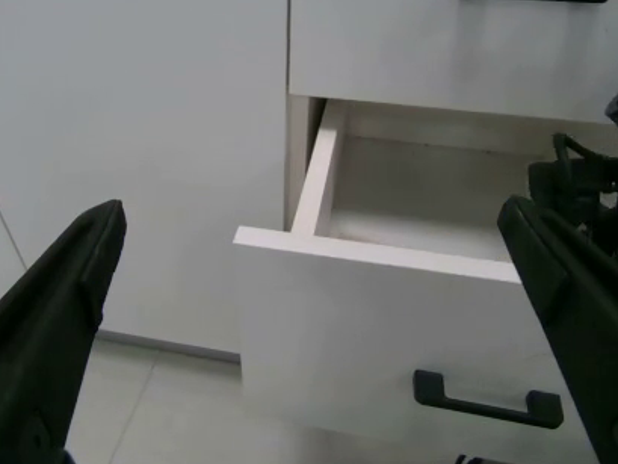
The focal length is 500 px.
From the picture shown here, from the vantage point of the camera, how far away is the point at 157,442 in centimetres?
72.3

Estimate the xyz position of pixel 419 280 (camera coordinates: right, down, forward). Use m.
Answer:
(0.066, 0.030, 0.301)

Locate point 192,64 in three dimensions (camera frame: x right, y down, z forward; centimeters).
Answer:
(-10.9, -15.6, 45.8)

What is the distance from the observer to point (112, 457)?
2.312 ft

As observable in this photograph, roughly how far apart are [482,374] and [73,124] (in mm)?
463

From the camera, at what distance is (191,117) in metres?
0.492

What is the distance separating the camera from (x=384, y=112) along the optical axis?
697 mm

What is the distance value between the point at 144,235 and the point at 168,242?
0.032 meters

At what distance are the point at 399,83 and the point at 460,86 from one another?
5.2cm

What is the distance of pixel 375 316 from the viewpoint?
32.7 centimetres

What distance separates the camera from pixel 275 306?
33.4 centimetres

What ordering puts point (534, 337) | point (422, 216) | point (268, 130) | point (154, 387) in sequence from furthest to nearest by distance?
point (154, 387)
point (422, 216)
point (268, 130)
point (534, 337)

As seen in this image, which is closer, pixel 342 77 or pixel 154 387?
pixel 342 77

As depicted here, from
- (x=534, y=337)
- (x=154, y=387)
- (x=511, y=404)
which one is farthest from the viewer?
(x=154, y=387)

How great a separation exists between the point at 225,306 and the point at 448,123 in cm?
39.5

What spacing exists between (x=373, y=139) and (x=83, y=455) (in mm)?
633

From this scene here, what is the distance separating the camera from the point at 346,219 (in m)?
0.594

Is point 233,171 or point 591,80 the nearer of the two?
point 591,80

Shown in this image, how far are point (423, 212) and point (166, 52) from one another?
34.4 cm

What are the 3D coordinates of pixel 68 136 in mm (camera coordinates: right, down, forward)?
(-264, -104, 528)

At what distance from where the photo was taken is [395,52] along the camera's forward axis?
0.428 metres

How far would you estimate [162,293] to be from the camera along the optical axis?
0.664 meters

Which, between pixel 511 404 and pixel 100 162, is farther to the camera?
pixel 100 162
